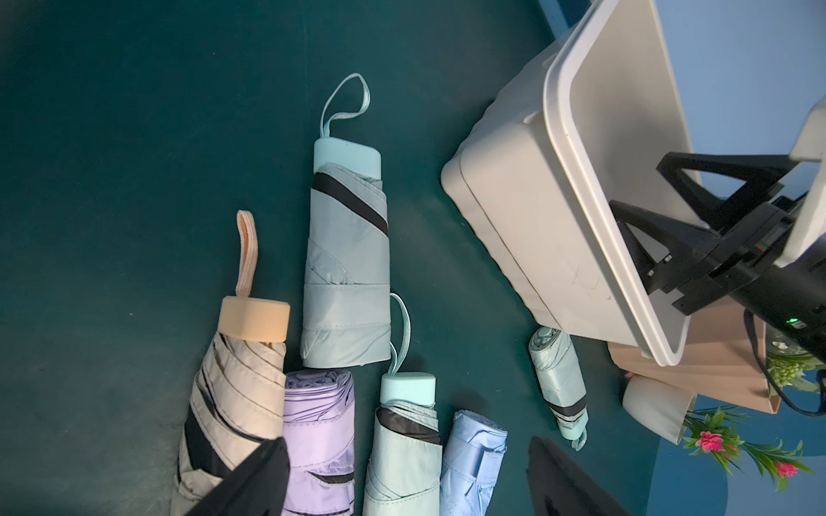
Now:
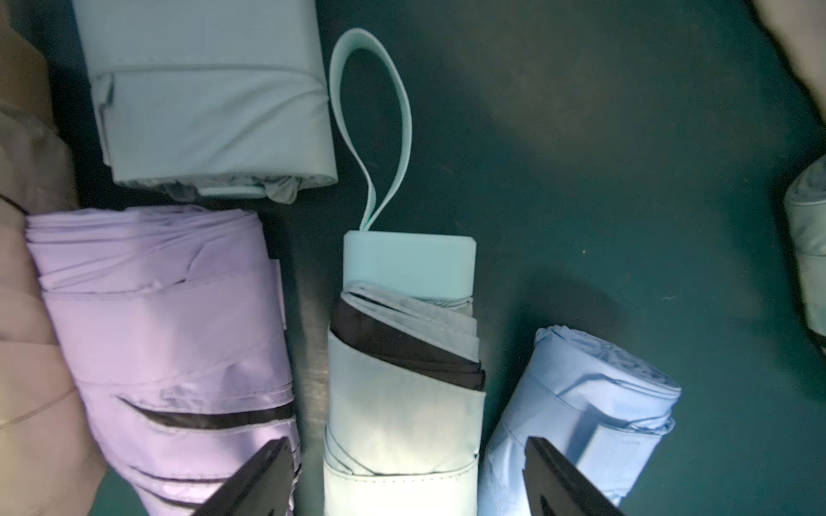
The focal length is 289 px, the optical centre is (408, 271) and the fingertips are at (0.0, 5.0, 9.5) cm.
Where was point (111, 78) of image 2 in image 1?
[329, 332]
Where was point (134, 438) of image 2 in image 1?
[310, 494]
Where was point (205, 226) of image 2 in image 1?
[346, 384]
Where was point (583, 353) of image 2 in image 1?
[475, 421]
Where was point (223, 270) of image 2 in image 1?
[350, 403]
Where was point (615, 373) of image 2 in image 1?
[487, 428]
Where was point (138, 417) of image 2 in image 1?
[316, 481]
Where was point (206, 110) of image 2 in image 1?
[356, 341]
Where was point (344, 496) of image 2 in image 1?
[386, 513]
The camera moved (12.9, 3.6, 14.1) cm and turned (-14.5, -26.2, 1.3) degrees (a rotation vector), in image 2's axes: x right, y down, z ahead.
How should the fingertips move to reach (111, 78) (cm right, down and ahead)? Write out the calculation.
Match in image 1: (329, 332)
Lens distortion: small
With the camera's turn undone = (329, 332) rotated by (14.5, 26.2, -1.3) degrees = (465, 257)
Shift in x = 465 - 111 = 354 px
Pixels from centre = 465 - 408 = 57 px
Depth = (focal length · move right - pixels from centre · move ahead) / shift = (289 · 12.9 - 57 · 14.1) / 354 = (3728.1 - 803.7) / 354 = 2924.4 / 354 = 8.3 cm
Right of the camera ≈ -8.5 cm
Down from the camera ≈ -5.2 cm
From the fingertips = (right, down, depth) - fingertips = (-8.5, -5.2, 8.3) - (0.0, 5.0, 9.5) = (-8.5, -10.2, -1.2) cm
Between the fingers? no
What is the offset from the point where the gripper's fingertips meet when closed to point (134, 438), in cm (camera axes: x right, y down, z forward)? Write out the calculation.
Match in image 1: (310, 494)
Lens distortion: small
With the camera's turn undone = (310, 494) rotated by (14.5, 26.2, -1.3) degrees = (454, 389)
Shift in x = 454 - 134 = 320 px
Pixels from centre = 454 - 408 = 46 px
Depth = (focal length · move right - pixels from centre · move ahead) / shift = (289 · 12.9 - 46 · 14.1) / 320 = (3728.1 - 648.6) / 320 = 3079.5 / 320 = 9.6 cm
Right of the camera ≈ -9.2 cm
Down from the camera ≈ 5.2 cm
From the fingertips = (right, down, depth) - fingertips = (-9.2, 5.2, 9.6) - (0.0, 5.0, 9.5) = (-9.2, 0.2, 0.1) cm
Between the fingers? no
